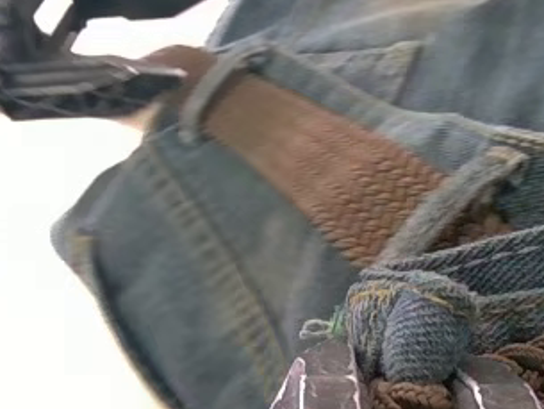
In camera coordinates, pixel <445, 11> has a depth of 26.3 centimeters.
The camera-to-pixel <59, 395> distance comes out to 29.3 centimeters.
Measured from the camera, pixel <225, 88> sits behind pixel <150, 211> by 4.2 centimeters.
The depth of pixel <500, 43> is 22.9 centimeters.
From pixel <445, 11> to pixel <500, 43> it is 4.1 centimeters.
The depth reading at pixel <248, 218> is 22.7 centimeters.
